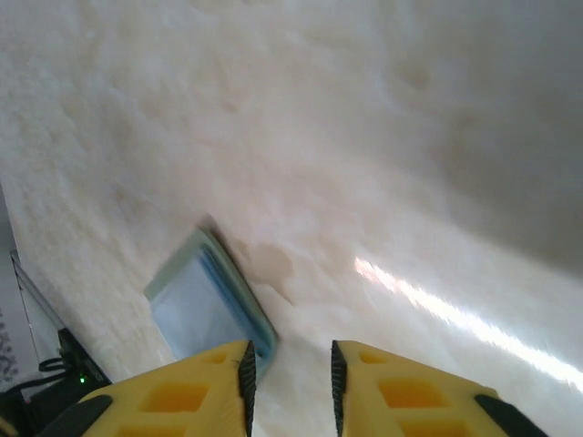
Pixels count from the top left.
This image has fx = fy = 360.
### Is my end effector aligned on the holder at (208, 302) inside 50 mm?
no

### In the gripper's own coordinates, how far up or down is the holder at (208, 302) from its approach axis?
down 56 mm

